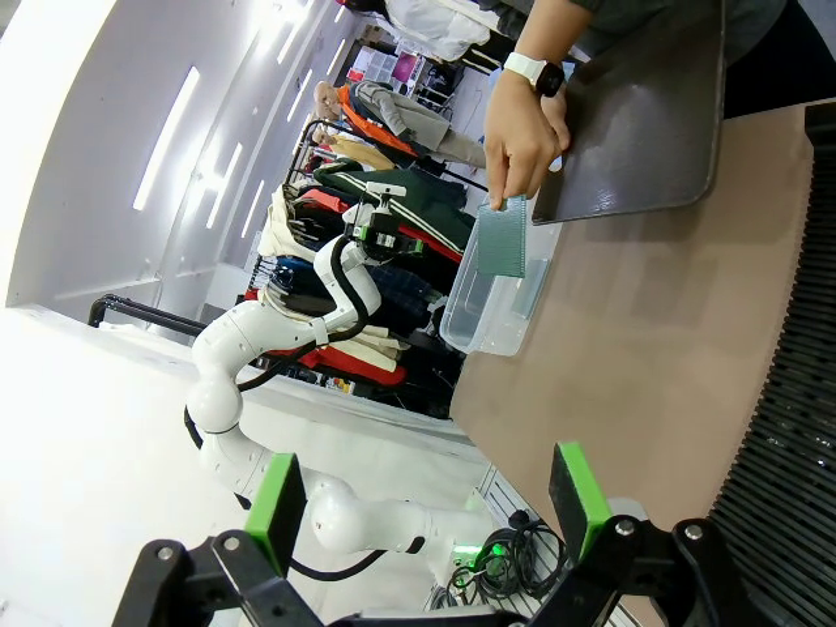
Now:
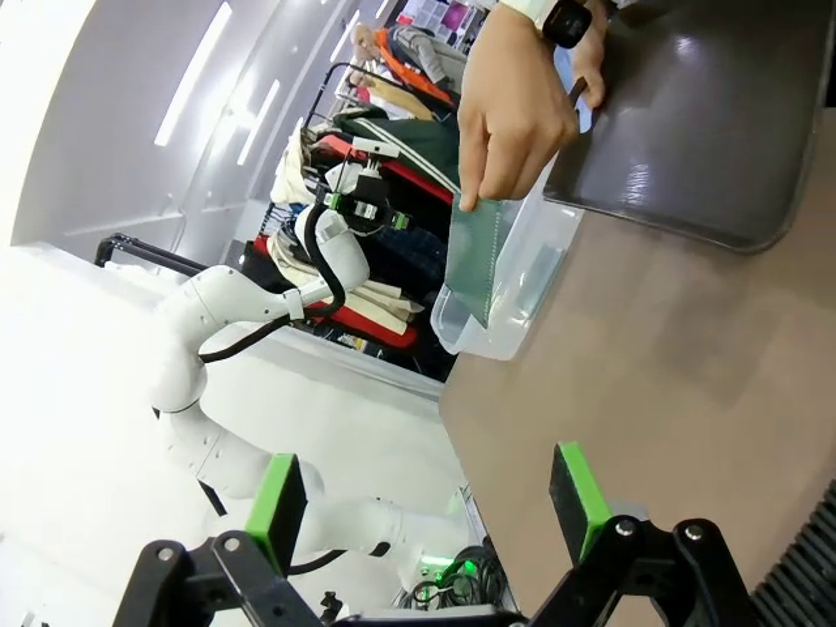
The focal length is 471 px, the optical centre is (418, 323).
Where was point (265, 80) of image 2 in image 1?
[230, 142]
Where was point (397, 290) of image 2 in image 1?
[385, 330]
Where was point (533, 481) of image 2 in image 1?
[553, 440]
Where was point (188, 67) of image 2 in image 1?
[162, 132]
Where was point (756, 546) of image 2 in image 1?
[737, 418]
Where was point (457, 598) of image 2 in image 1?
[493, 579]
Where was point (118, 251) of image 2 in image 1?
[111, 311]
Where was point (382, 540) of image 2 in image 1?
[417, 535]
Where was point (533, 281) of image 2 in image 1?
[527, 287]
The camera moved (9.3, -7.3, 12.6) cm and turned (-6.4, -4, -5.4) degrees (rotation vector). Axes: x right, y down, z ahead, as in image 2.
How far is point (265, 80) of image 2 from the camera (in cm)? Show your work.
Match in image 1: (230, 142)
Lens distortion: too large to triangulate
Estimated depth: about 445.1 cm
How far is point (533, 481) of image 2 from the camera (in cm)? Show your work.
Match in image 1: (553, 440)
Lens distortion: too large to triangulate
Estimated depth: about 54.2 cm
